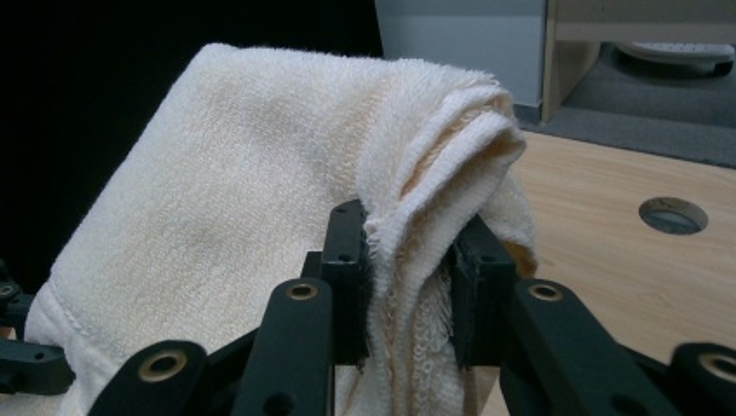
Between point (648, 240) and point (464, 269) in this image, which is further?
point (648, 240)

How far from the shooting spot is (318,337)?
0.188 feet

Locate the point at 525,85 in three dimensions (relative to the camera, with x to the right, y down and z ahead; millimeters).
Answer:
(595, -460, 1418)

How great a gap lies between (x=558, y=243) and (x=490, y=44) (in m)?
1.244

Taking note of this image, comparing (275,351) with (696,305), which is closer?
(275,351)

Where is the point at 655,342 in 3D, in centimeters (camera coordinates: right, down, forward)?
(20.3, 9.5, 26.3)

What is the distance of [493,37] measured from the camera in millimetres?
1357

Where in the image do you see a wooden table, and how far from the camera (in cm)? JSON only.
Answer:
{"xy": [610, 260], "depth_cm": 31.9}

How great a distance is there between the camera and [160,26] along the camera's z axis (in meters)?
0.942

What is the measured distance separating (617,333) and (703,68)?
1.756 metres

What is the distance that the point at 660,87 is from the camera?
1441 mm

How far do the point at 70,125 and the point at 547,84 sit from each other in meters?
1.456

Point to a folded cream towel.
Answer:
(262,215)

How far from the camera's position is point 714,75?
1409 mm

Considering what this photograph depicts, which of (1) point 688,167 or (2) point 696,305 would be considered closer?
(2) point 696,305

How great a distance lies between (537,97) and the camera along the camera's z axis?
4.663 ft

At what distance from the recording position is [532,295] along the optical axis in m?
0.067

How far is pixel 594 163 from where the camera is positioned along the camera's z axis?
411mm

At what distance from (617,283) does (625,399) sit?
31.1 cm
